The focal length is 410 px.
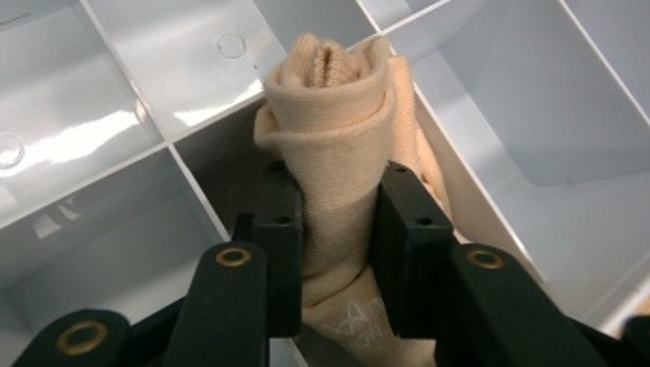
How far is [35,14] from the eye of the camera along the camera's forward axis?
0.133 m

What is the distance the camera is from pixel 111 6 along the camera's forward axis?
14.4 cm

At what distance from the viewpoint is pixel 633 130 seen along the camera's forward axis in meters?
0.133

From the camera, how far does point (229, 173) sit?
0.143m

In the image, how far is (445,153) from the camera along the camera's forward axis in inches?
4.41

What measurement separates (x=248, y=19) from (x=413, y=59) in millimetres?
67

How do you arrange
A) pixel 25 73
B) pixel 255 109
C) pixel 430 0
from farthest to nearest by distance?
pixel 430 0 > pixel 25 73 > pixel 255 109

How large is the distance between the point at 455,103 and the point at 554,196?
0.171ft

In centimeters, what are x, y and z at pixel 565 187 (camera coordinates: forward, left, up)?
(16.2, -9.1, -0.1)

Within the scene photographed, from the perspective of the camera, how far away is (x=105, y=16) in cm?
14.3

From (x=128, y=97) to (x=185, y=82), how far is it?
0.021 m

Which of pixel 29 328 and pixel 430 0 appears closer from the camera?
pixel 29 328

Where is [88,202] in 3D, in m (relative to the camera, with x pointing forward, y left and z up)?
(0.091, 0.054, -0.004)

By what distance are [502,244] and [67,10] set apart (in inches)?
6.37

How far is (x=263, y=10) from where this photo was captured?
0.515 ft

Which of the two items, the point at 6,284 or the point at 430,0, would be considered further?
the point at 430,0

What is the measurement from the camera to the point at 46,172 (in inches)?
5.05

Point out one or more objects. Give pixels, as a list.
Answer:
- rolled beige fabric sock [339, 132]
